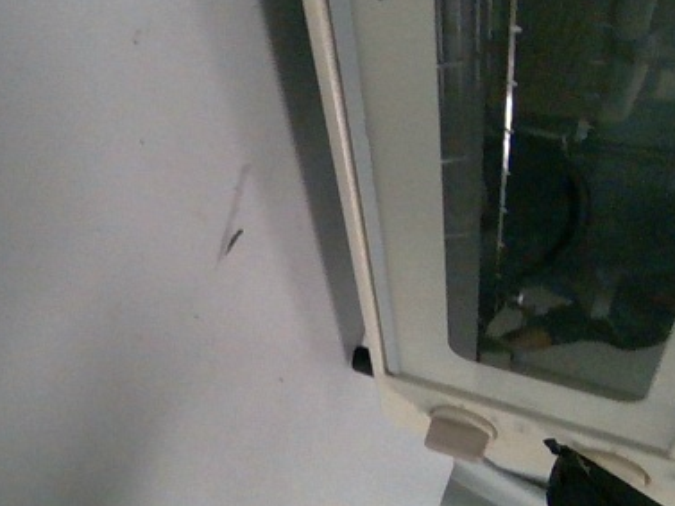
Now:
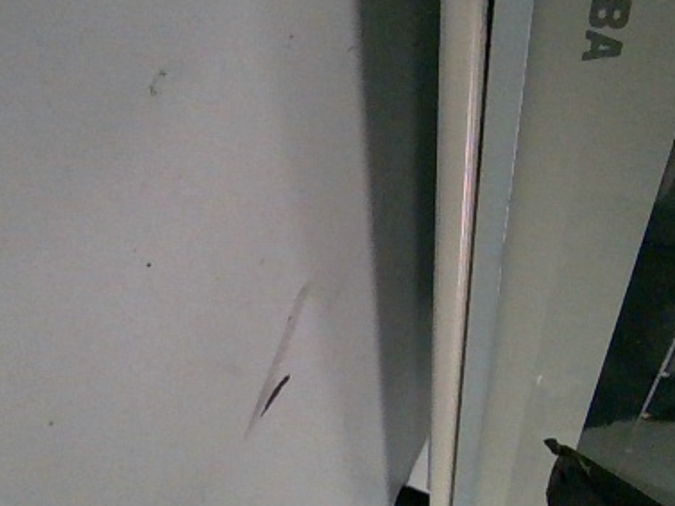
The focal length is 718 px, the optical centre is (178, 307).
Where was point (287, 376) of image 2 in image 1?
[240, 230]
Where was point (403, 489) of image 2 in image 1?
[357, 349]
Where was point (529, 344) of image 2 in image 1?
[399, 191]
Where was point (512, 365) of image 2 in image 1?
[394, 210]
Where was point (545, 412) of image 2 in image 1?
[422, 241]
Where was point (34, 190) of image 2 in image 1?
[82, 96]
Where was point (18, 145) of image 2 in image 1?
[73, 73]
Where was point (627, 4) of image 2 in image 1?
out of view
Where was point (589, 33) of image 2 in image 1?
out of view
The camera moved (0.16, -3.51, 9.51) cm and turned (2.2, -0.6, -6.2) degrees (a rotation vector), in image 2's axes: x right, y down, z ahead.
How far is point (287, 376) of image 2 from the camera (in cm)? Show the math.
Same point in image 1: (240, 230)
Lens distortion: small
Without the rotation = (240, 230) rotated by (-2.2, 0.6, 6.2) degrees = (254, 265)
Shift in y = 265 − 376 = -111 px
Pixels from centre = 265 − 307 = -42 px
Depth = (focal length × move down − pixels from centre × move ahead) ÷ shift = (718 × (-3.51) − (-42) × 9.51) ÷ (-111) = (-2520.18 − (-399.42)) ÷ (-111) = -2120.76 ÷ (-111) = 19.1 cm
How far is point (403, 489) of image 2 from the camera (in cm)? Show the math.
Same point in image 1: (357, 349)
Lens distortion: small
Without the rotation = (357, 349) rotated by (-2.2, 0.6, 6.2) degrees = (359, 396)
Shift in y = 396 − 489 = -93 px
Pixels from centre = 396 − 307 = 89 px
Depth = (focal length × move down − pixels from centre × move ahead) ÷ shift = (718 × (-3.51) − 89 × 9.51) ÷ (-93) = (-2520.18 − 846.39) ÷ (-93) = -3366.57 ÷ (-93) = 36.2 cm
